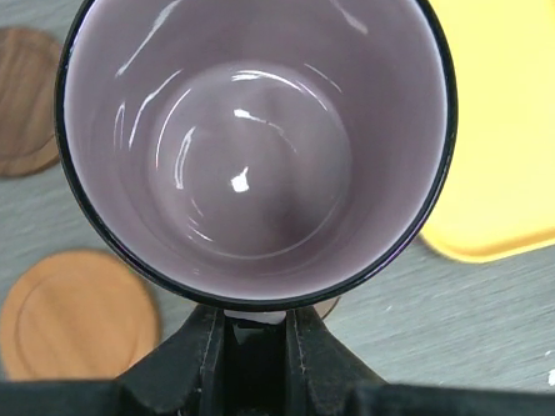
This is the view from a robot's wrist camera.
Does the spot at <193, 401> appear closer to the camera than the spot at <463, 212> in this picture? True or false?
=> True.
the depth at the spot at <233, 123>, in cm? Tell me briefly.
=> That's 14.5 centimeters.
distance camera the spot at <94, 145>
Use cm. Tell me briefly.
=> Depth: 11.2 centimeters.
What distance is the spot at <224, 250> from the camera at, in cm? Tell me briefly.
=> Close to 14.3 centimeters.
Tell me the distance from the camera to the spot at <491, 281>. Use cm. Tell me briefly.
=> I'd say 27.3 centimeters.
